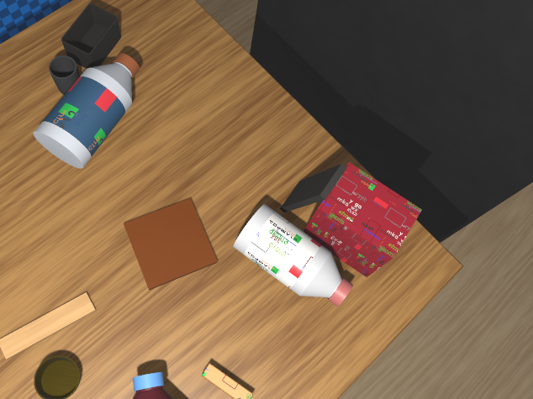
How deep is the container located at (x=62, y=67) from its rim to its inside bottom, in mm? 37
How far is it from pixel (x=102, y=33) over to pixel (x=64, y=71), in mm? 79
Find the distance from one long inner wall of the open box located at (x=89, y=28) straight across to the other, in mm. 39
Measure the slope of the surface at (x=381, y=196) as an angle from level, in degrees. 0
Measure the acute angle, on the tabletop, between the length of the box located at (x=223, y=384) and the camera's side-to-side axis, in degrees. 33
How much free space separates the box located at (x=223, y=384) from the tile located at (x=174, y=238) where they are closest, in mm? 101
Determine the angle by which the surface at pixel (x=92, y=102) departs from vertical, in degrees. 73
